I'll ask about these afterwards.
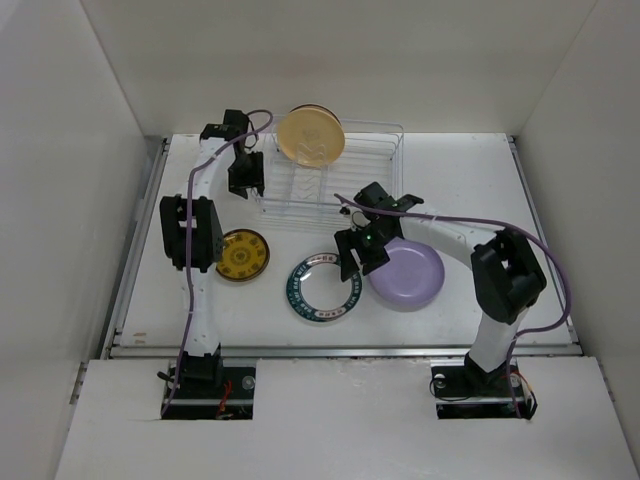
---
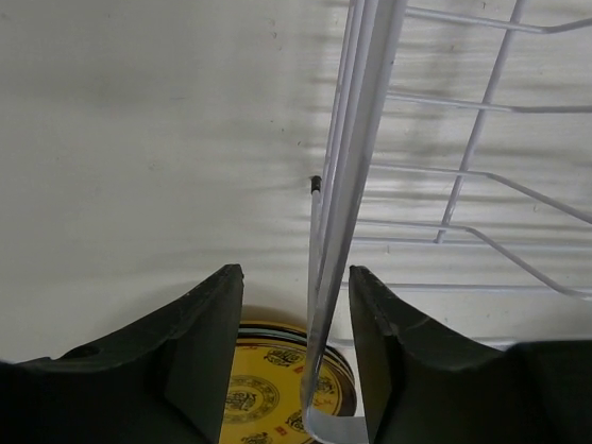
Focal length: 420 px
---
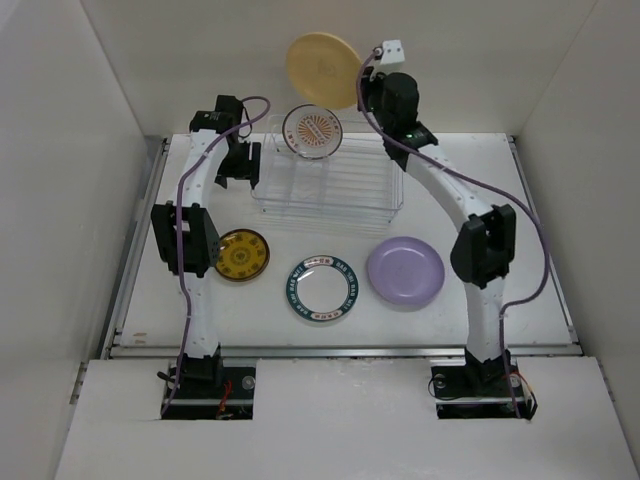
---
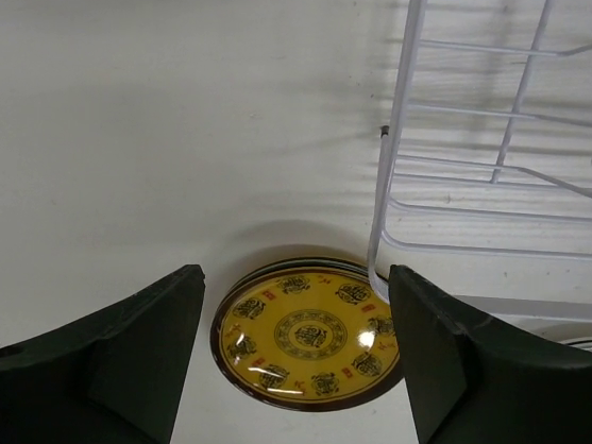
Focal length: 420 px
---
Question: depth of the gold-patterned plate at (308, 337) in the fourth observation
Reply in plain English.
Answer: Maybe 315 mm.

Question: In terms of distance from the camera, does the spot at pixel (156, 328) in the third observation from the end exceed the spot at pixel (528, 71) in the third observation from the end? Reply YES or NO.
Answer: NO

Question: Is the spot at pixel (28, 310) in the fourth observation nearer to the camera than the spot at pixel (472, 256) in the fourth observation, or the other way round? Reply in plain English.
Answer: It's the spot at pixel (472, 256) in the fourth observation.

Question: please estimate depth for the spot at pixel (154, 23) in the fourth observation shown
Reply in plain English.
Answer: It's roughly 225 mm from the lens.

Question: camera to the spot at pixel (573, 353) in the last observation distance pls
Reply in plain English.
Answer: About 69 mm from the camera.

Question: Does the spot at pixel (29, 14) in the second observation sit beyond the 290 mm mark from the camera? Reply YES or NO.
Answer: NO

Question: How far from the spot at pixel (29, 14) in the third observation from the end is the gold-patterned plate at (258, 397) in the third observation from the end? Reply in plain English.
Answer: About 241 mm apart.

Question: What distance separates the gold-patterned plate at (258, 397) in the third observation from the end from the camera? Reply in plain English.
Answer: The camera is 277 mm from the gold-patterned plate at (258, 397) in the third observation from the end.

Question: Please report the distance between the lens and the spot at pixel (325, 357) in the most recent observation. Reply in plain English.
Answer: I'd estimate 326 mm.

